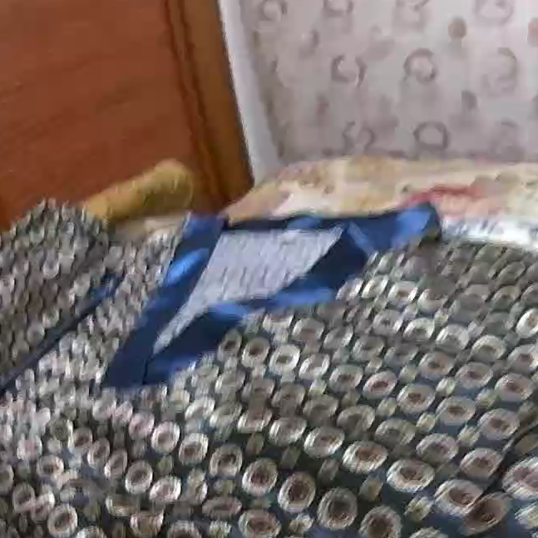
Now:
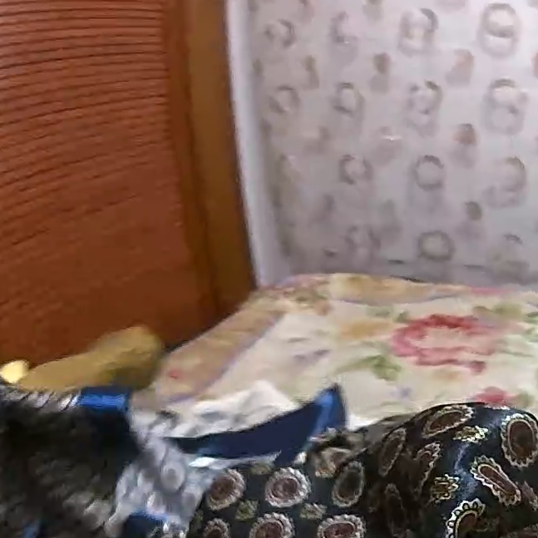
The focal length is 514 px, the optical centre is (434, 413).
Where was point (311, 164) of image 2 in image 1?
[304, 66]
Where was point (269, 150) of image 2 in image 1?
[260, 58]
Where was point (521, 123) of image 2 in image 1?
[511, 16]
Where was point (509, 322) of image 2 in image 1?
[511, 188]
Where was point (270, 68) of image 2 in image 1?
out of view
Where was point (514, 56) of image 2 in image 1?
out of view
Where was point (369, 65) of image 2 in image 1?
out of view
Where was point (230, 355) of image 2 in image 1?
hidden
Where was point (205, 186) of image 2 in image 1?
[204, 86]
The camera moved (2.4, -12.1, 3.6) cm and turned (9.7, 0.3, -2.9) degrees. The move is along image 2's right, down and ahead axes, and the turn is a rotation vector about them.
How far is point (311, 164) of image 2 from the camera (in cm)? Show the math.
Same point in image 1: (304, 66)
Lens distortion: too large to triangulate
Estimated depth ≈ 197.8 cm
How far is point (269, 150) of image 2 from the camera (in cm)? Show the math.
Same point in image 1: (260, 58)
Lens distortion: too large to triangulate
Estimated depth ≈ 197.8 cm
